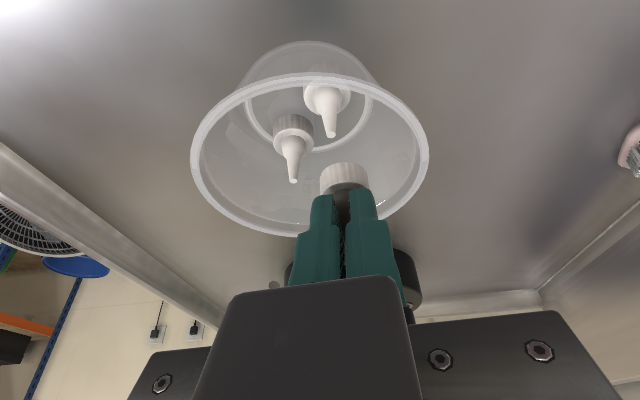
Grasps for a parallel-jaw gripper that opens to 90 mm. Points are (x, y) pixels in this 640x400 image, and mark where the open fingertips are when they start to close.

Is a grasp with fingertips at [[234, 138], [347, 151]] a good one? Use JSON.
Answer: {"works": false, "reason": "blocked"}

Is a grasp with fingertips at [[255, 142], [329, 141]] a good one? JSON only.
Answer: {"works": true}

